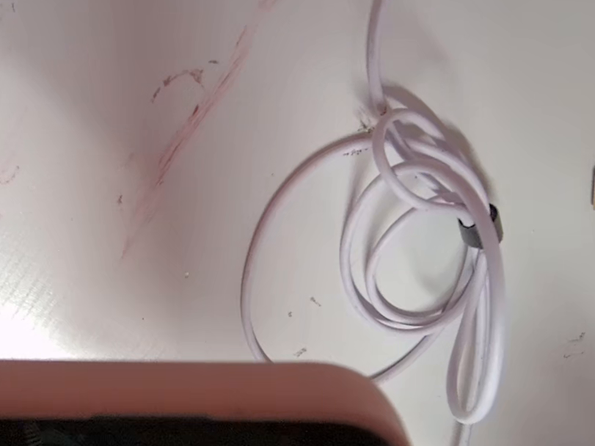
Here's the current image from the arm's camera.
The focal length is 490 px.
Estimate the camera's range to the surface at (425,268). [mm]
roughly 261 mm

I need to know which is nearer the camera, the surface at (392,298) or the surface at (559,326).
the surface at (392,298)

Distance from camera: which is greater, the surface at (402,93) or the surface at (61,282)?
the surface at (402,93)

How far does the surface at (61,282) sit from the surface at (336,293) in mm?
roughly 126 mm

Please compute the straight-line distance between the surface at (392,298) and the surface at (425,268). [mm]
roughly 20 mm

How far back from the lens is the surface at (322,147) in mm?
roughly 222 mm

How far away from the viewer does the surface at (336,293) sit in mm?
roughly 245 mm

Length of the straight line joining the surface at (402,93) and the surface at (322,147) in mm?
roughly 38 mm

